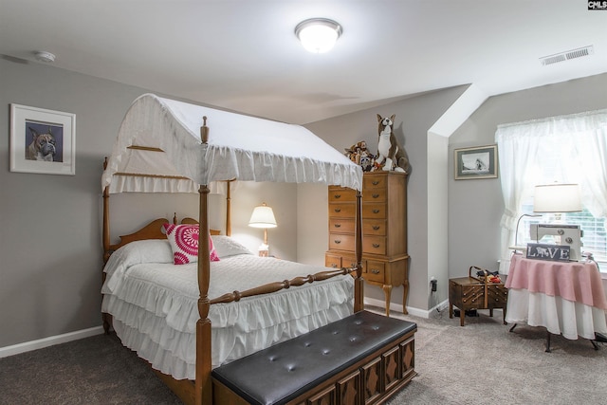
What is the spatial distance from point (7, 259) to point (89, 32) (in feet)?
6.66

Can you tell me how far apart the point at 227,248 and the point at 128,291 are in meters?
1.13

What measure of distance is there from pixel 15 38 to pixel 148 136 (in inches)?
47.8

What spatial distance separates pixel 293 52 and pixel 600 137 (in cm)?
313

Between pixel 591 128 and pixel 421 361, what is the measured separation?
2.88 metres

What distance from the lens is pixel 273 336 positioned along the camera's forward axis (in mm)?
2205

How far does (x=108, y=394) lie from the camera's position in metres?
2.30

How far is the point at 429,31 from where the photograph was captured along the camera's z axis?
98.8 inches

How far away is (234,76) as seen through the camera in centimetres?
336

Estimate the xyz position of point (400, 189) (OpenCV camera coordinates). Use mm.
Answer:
(1161, -159, 4008)

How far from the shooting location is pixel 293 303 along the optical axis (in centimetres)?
234

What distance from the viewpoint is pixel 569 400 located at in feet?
7.23

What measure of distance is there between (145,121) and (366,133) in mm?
2979

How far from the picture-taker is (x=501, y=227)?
12.8 feet

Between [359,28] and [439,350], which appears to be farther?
[439,350]

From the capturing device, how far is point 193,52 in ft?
9.33

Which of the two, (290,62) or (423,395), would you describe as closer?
(423,395)

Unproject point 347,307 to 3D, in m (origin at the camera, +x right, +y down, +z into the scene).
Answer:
(0.37, 0.89, 2.83)

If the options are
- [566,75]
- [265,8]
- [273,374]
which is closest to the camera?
[273,374]

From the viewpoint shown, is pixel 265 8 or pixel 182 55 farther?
pixel 182 55

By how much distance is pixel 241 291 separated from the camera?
212 cm

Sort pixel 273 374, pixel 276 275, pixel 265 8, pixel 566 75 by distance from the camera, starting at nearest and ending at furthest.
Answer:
pixel 273 374
pixel 265 8
pixel 276 275
pixel 566 75

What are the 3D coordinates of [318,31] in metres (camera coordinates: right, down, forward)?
(0.10, -1.22, 2.40)
